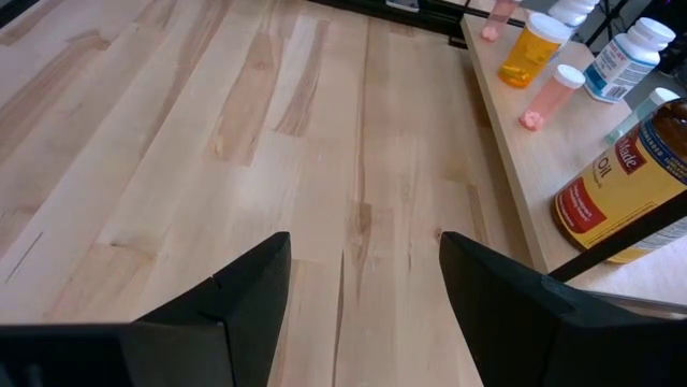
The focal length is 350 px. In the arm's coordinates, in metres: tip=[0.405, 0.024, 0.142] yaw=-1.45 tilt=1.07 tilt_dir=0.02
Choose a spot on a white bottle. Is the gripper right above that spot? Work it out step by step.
White bottle: pixel (628, 58)
Where the gripper would land: (315, 369)
Offset right in the picture ≈ 0.312 m
Offset up in the picture ≈ 0.299 m
Picture right, in the arm's axes = (cos(yaw), sin(yaw)) = (cos(-1.45), sin(-1.45)) = (0.121, -0.993)
Picture up, in the arm's axes = (-sin(yaw), cos(yaw)) = (0.993, 0.121)
Move = offset right × picture right + offset up × picture up = 0.312 × (0.121, -0.993) + 0.299 × (0.993, 0.121) = (0.335, -0.274) m
New position = tip + move = (0.405, 0.024) + (0.335, -0.274) = (0.740, -0.250) m
Distance to move = √(0.335² + (-0.274)²) = 0.433 m
Lined up (within 0.02 m)? 0.433 ≥ 0.02, so no
